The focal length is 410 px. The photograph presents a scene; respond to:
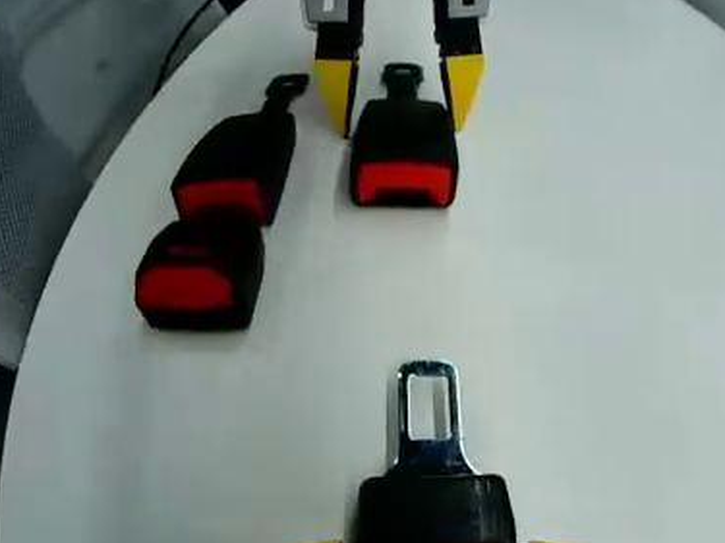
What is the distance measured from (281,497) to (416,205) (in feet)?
0.47

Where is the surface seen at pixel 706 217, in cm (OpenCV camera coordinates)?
(23.6, -5.2, 21.3)

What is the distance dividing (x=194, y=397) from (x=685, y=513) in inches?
8.60

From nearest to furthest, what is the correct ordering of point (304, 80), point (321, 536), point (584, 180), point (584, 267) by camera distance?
point (321, 536)
point (584, 267)
point (584, 180)
point (304, 80)

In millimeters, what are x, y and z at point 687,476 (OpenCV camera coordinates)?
(142, 85, 121)

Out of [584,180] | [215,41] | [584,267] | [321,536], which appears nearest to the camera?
[321,536]

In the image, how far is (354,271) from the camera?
18.5 centimetres

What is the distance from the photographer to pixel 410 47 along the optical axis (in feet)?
1.06

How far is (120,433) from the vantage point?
0.14 meters

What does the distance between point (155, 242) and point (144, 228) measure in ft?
0.20

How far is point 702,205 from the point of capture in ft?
0.72

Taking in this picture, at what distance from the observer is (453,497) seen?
102mm

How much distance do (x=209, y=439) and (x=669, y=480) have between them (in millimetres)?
195

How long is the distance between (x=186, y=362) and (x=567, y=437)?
0.16m

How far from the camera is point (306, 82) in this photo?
10.98 inches

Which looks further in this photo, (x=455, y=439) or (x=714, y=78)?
(x=714, y=78)

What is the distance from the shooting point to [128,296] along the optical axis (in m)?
0.18

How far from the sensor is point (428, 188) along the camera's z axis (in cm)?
18.9

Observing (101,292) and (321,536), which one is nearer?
(321,536)

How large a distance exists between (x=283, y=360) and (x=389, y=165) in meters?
0.10

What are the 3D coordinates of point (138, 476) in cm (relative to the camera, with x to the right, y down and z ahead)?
(-9.5, 7.7, 13.5)

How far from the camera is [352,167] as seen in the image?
0.19 meters

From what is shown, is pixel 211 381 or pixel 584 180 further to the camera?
pixel 584 180
